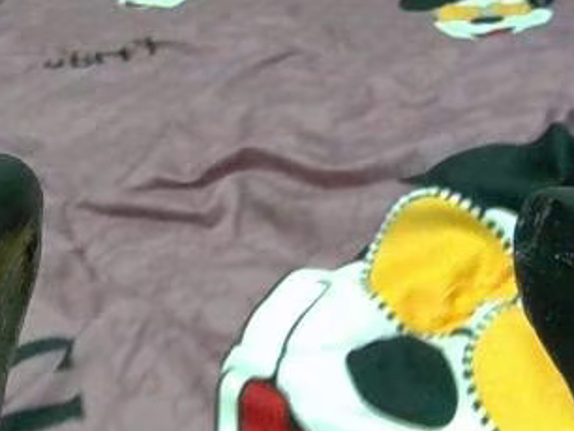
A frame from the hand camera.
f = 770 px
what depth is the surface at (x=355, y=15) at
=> ~26.0 inches
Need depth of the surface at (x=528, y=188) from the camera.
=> ~14.8 inches
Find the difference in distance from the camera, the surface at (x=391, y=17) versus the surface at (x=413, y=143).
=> ~8.0 inches
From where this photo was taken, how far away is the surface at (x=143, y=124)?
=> ~20.8 inches
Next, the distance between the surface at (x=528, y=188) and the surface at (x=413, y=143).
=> ~3.3 inches
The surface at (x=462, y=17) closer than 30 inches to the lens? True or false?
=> true
